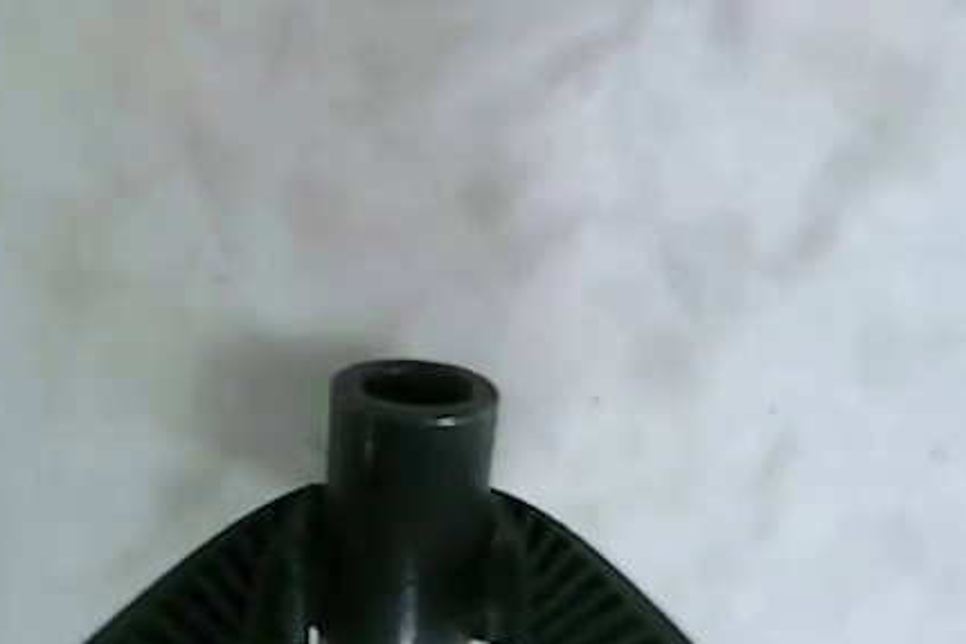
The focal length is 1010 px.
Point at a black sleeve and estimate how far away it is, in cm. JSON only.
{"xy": [406, 516], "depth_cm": 10.9}
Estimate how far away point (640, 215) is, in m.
0.123
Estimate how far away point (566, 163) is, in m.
0.120
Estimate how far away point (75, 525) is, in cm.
13.1
